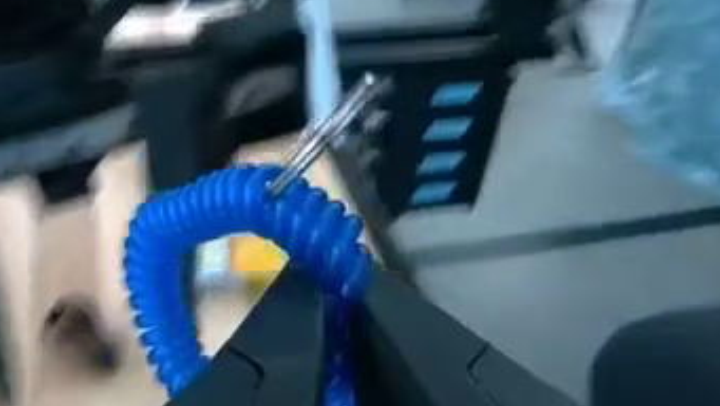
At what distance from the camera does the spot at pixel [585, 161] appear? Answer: ~7 ft
